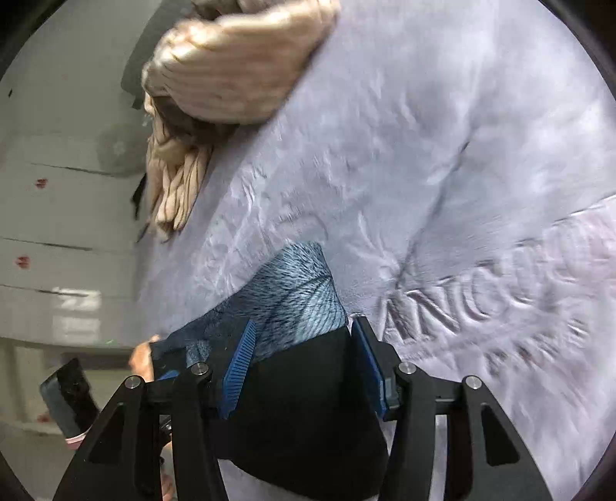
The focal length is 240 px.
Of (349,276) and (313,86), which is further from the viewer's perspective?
(313,86)

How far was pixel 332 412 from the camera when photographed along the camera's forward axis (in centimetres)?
10.1

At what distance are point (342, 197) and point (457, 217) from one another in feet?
0.212

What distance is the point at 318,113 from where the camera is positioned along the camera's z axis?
0.148 meters

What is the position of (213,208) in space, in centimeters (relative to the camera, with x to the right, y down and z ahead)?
(-11.1, -6.8, 27.9)

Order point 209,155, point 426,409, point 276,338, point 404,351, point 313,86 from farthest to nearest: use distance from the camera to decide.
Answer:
1. point 209,155
2. point 313,86
3. point 276,338
4. point 404,351
5. point 426,409

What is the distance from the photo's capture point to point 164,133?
323 millimetres

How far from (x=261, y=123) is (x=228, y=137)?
0.093 m

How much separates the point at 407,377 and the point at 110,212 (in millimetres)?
2291

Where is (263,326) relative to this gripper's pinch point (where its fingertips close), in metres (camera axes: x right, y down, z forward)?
(-0.024, 0.001, 0.005)

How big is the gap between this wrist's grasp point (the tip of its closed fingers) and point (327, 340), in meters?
0.018

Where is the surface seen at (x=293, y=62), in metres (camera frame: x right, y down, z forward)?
(-0.009, -0.208, 0.181)

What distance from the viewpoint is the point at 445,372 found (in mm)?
87

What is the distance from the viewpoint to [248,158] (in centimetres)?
22.7

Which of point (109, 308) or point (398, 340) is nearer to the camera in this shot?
point (398, 340)

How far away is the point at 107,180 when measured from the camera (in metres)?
1.533

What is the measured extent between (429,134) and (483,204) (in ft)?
0.144

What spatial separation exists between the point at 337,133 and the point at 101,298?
2038mm

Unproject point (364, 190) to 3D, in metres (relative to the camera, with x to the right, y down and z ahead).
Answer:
(0.033, -0.039, 0.121)

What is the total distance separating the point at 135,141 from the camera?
1.473 metres

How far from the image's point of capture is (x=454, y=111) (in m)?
0.081

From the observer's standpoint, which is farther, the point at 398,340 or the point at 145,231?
the point at 145,231

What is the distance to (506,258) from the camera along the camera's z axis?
0.071 meters

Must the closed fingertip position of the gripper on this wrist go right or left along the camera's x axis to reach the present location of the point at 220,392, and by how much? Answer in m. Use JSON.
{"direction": "left", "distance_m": 0.027}

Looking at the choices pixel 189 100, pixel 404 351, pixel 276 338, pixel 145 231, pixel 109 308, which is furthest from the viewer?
pixel 109 308

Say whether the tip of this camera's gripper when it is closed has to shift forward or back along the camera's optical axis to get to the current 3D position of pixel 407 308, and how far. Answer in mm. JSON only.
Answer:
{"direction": "back", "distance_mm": 24}

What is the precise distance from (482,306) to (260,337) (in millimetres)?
117
